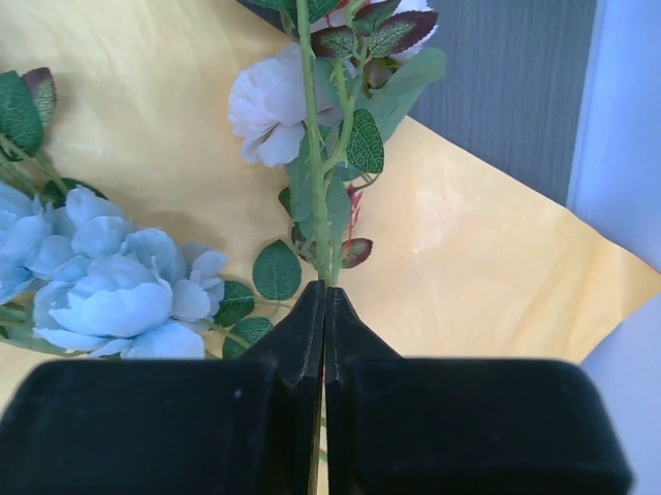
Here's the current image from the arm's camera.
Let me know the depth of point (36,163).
19.6 cm

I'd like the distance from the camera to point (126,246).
19.0 cm

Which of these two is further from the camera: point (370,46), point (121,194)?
Point (121,194)

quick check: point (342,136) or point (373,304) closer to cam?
Point (342,136)

